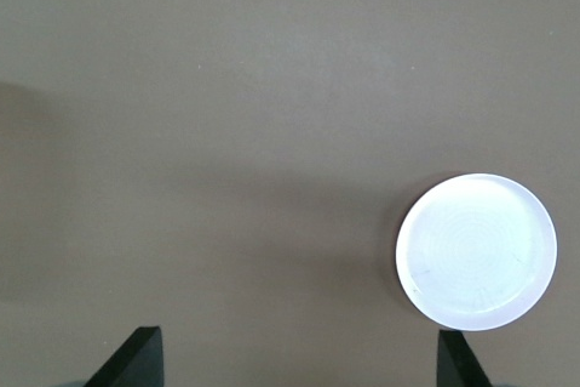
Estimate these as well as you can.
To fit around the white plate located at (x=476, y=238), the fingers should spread 18.6cm.
